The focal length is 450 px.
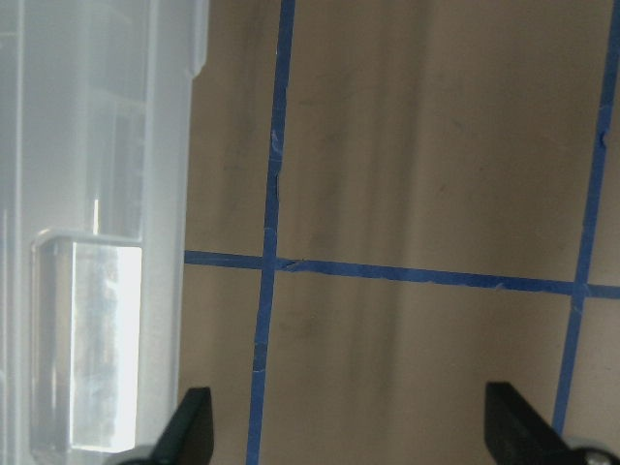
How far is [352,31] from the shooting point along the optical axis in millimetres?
317

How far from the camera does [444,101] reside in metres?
0.323

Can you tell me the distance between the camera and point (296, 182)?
1.076 ft

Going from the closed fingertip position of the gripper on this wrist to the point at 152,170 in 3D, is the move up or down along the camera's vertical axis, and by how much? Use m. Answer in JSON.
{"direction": "up", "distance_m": 0.082}

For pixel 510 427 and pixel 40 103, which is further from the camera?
pixel 40 103

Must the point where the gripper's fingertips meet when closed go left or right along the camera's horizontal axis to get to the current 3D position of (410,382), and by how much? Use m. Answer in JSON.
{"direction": "right", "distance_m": 0.062}

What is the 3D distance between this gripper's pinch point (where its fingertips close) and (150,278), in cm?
8.6

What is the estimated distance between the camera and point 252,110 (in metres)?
0.323

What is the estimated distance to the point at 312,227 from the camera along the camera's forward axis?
332mm

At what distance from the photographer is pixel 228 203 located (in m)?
0.329

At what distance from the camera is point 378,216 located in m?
0.331

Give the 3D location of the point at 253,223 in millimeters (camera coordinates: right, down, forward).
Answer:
(-46, -5, 331)

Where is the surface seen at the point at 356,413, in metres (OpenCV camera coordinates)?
(0.031, 0.142, 0.347)

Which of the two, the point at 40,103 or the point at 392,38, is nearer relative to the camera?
the point at 40,103

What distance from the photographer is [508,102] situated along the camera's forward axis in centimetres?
32.3

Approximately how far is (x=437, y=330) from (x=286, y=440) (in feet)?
0.475

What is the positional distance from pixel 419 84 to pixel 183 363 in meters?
0.271

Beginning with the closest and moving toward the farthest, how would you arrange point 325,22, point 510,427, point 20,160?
point 510,427, point 20,160, point 325,22

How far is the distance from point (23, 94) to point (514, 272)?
1.047ft

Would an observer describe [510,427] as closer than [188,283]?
Yes

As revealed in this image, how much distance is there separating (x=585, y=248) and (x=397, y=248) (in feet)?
0.461

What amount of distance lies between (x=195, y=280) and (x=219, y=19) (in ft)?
0.619

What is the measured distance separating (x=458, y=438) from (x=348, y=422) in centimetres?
8.7

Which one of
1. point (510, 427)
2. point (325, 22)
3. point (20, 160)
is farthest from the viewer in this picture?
point (325, 22)

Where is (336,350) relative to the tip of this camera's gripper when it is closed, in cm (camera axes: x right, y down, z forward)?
(0.5, 3.2, 18.2)

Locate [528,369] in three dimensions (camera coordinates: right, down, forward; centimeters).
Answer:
(16.3, 10.8, 34.3)

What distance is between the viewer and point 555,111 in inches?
12.73
